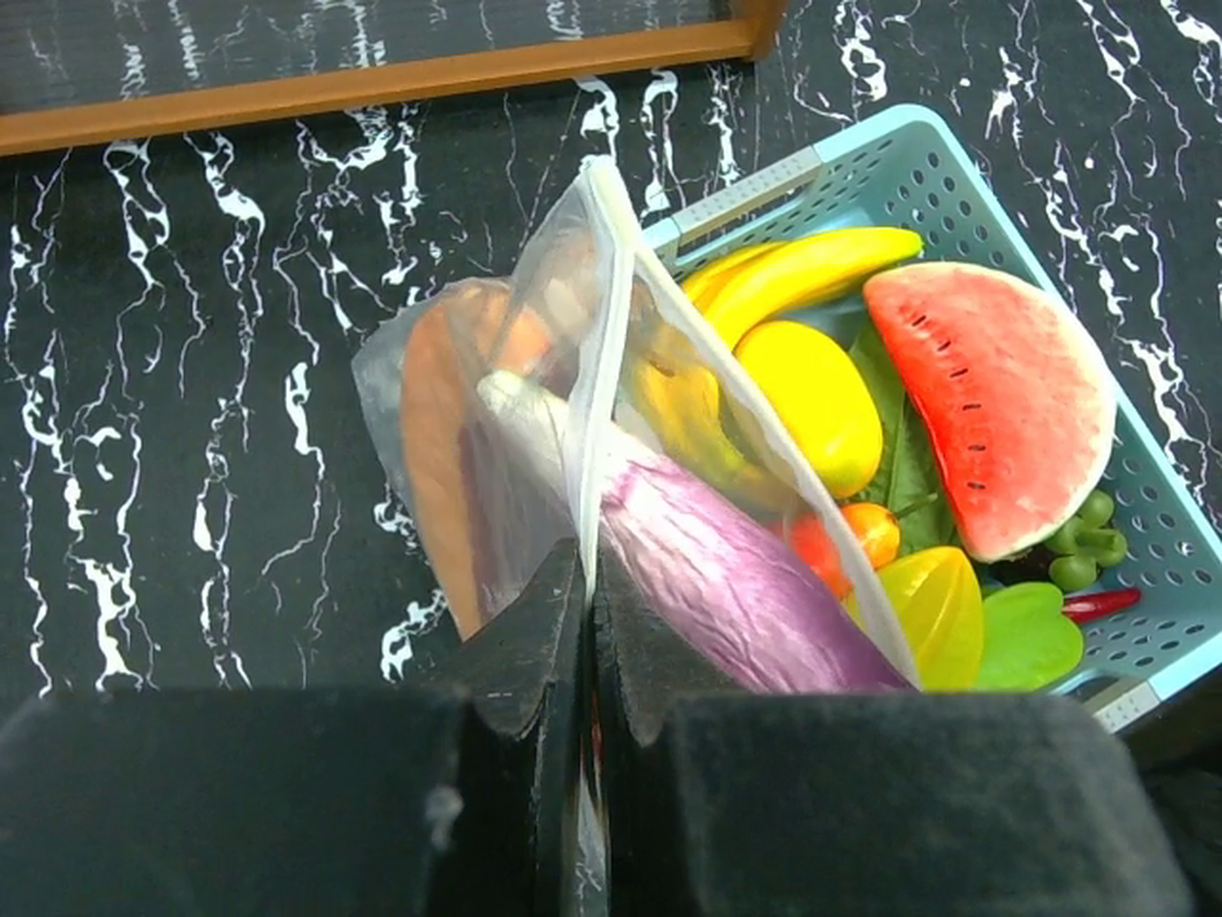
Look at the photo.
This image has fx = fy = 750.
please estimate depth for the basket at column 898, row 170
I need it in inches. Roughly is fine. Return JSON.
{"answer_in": 16}
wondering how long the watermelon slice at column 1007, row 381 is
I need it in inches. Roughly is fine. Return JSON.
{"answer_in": 5}
